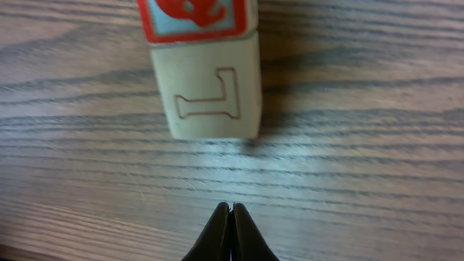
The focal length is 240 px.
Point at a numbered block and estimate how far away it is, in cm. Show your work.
Pixel: (208, 73)
Edges: (204, 42), (218, 137)
Size in the image = √((218 − 204)² + (137 − 42)²) = 96 px
True size ≈ 3.0 cm
Distance from the camera = focal length × true size ÷ size in the image = 240 × 3.0 ÷ 96 = 7.5 cm
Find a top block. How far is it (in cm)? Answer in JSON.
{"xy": [181, 21], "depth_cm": 6.3}
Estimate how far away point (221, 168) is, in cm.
12.2
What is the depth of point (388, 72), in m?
0.087
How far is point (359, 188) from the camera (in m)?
0.113
